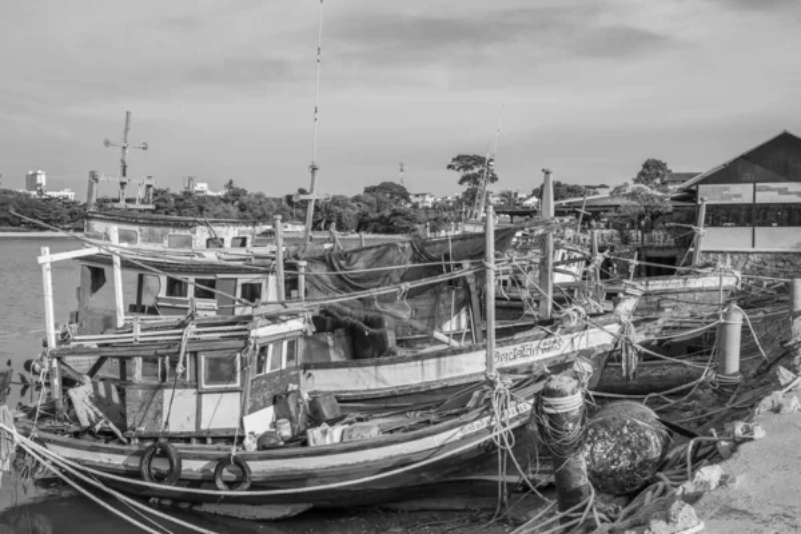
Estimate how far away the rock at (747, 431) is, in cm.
677.3
